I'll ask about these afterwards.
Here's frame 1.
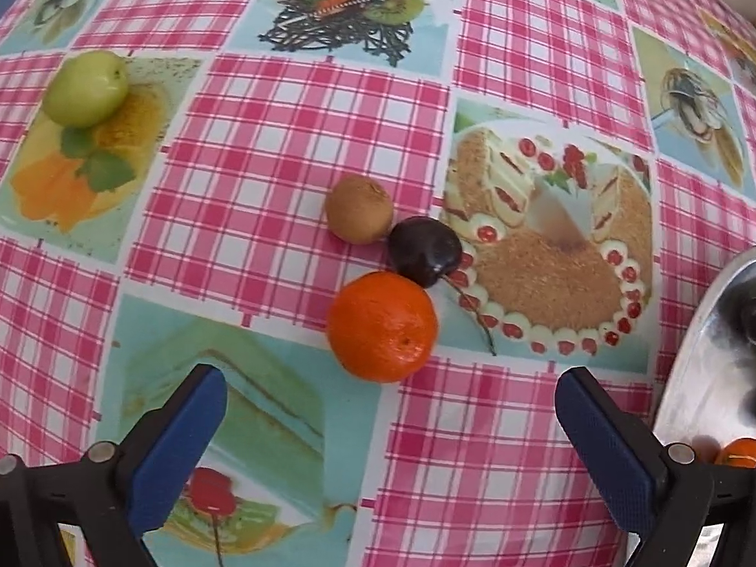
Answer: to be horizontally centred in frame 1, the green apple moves right.
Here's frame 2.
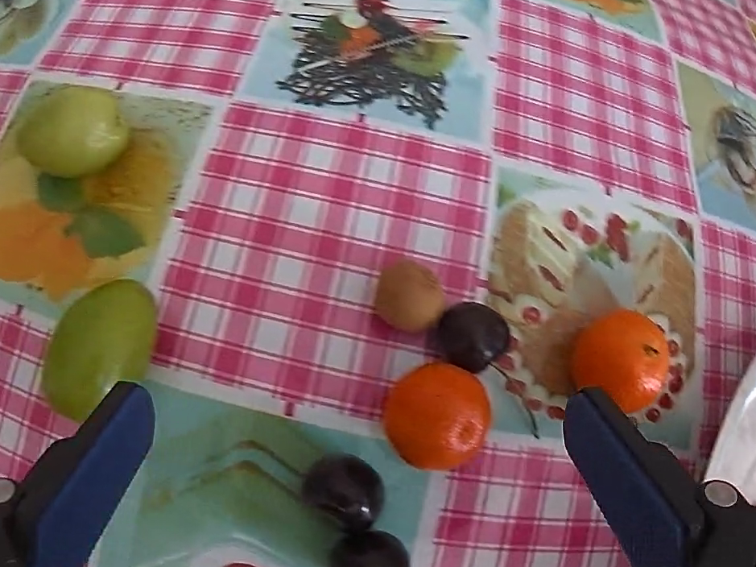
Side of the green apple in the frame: left.
